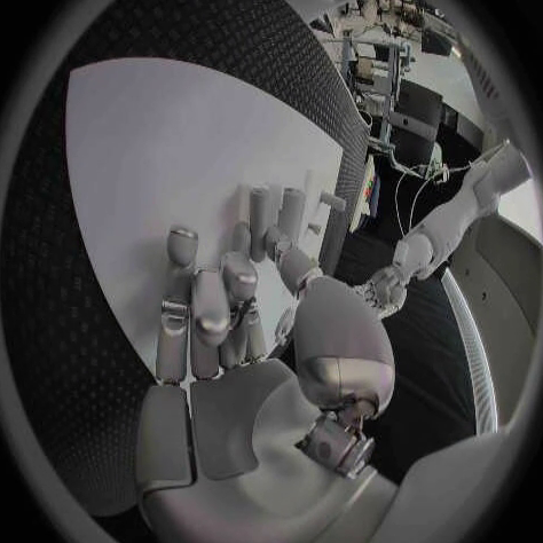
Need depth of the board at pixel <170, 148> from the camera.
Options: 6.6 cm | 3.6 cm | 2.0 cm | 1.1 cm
6.6 cm
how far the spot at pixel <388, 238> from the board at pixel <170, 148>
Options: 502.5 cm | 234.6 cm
234.6 cm
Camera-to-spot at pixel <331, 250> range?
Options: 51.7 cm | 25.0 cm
51.7 cm
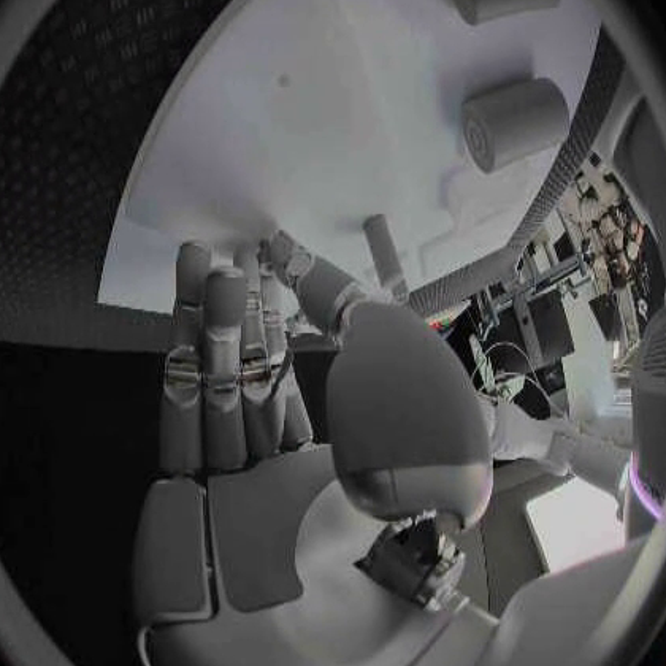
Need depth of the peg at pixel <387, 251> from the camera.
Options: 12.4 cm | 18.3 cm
12.4 cm
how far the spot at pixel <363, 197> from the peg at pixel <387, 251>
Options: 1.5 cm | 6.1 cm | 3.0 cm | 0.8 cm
3.0 cm
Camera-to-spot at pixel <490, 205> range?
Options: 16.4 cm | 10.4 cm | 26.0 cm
16.4 cm
